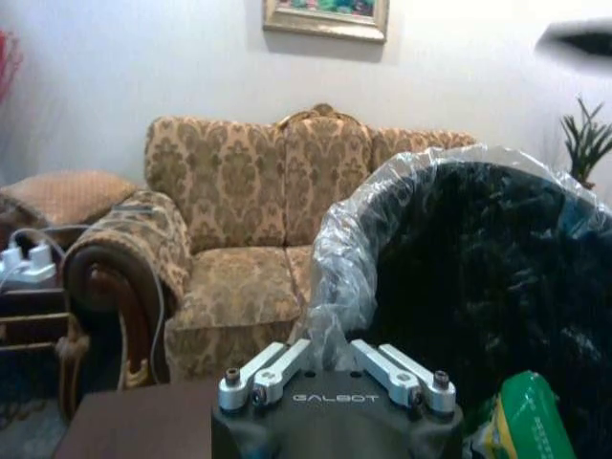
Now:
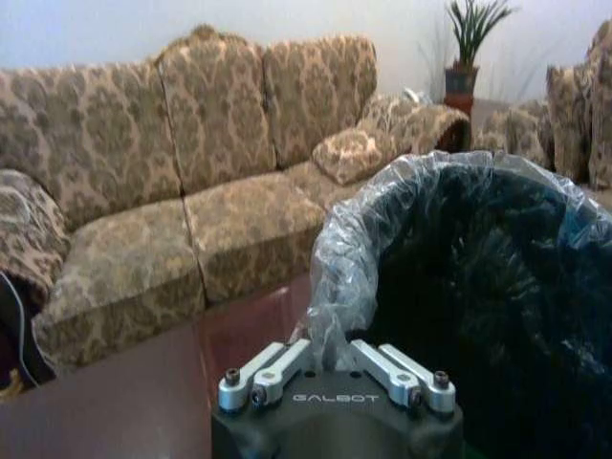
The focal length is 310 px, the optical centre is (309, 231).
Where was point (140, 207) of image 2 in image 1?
[249, 246]
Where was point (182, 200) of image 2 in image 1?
[284, 249]
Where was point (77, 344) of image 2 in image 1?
[195, 355]
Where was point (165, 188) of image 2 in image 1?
[272, 236]
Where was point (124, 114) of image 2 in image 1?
[252, 166]
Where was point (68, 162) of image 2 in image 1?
[202, 196]
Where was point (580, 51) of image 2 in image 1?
out of view
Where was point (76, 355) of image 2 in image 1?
[192, 364]
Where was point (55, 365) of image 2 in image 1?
[174, 367]
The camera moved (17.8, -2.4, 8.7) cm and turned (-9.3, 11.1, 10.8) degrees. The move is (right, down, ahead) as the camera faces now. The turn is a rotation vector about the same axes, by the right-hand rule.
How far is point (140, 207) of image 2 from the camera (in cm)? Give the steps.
Same point in image 1: (249, 246)
Lens distortion: small
Without the rotation = (249, 246) rotated by (9.3, -11.1, -10.8) degrees = (183, 213)
Disparity in x = 183 - 140 = 43 px
Pixels from centre = 183 - 309 = -126 px
Depth = (focal length * move right - pixels from centre * move ahead) / disparity = (310 * 17.8 - (-126) * 8.7) / 43 = (5518 - (-1096.2)) / 43 = 6614.2 / 43 = 153.8 cm
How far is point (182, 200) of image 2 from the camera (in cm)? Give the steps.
Same point in image 1: (284, 249)
Lens distortion: small, but non-square pixels can throw off triangulation
Estimated depth ~ 161.9 cm
